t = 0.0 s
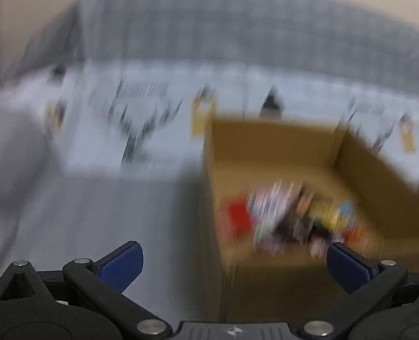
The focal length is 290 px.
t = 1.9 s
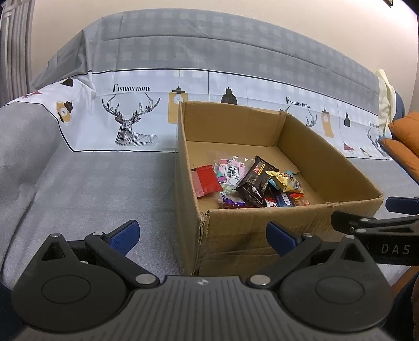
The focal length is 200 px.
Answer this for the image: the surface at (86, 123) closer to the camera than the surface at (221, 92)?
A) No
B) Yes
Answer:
B)
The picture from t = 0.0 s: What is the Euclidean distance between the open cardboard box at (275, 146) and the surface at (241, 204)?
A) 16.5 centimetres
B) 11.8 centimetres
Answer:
A)
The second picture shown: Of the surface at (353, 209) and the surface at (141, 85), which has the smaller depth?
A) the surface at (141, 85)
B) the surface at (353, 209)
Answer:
B)
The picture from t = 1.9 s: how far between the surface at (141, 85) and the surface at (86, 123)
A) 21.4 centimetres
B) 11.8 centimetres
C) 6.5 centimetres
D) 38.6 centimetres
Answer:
A)
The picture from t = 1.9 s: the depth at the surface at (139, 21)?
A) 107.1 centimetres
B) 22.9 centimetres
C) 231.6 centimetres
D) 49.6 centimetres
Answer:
D)
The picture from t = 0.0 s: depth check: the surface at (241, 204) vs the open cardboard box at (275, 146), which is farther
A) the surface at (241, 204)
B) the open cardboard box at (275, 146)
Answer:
B)
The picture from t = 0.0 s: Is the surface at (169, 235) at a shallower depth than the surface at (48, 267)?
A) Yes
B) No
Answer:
B)
